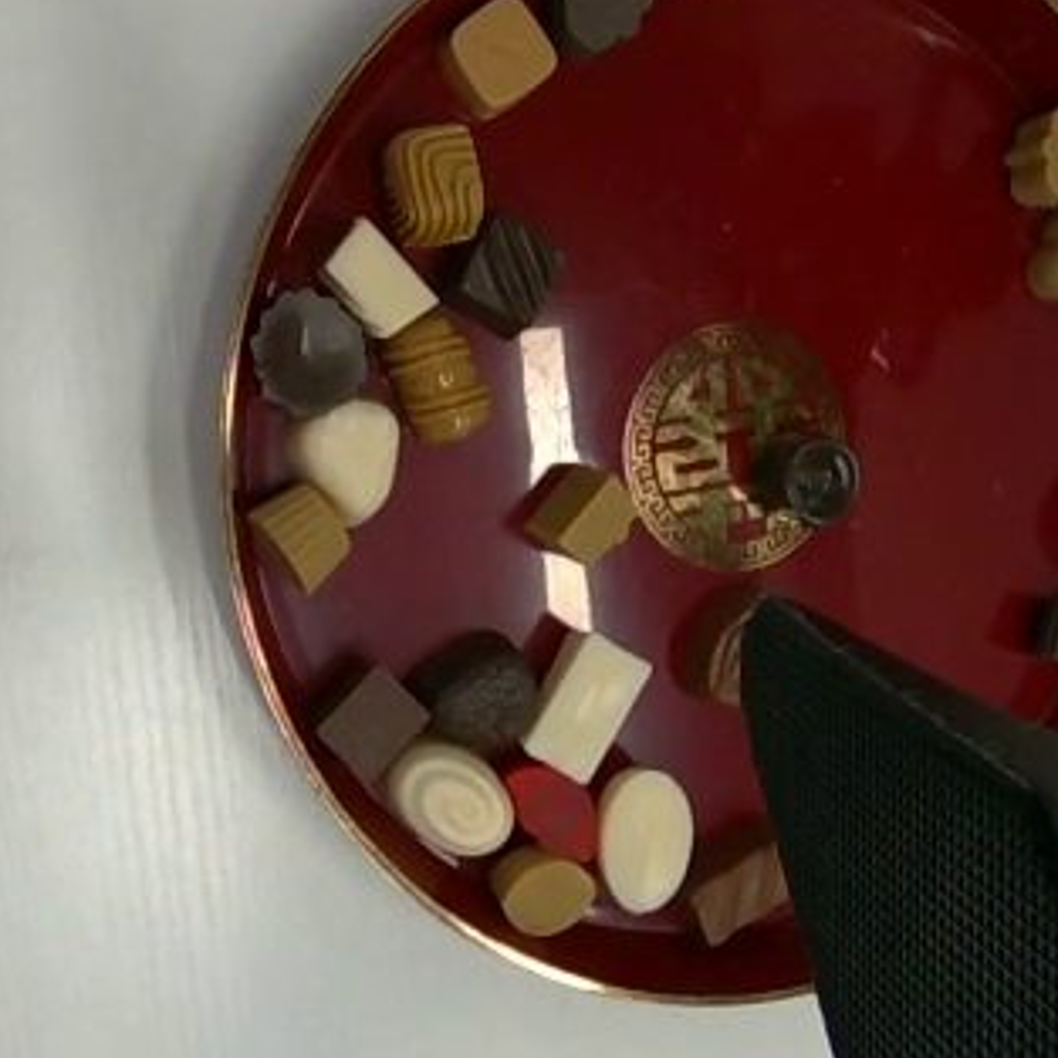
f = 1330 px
If you had to point to where the gold emblem isn't, would you point right or left of centre? left
Which edge of the photo, right or left, is the round red plate @ (779, 160) farther from? left
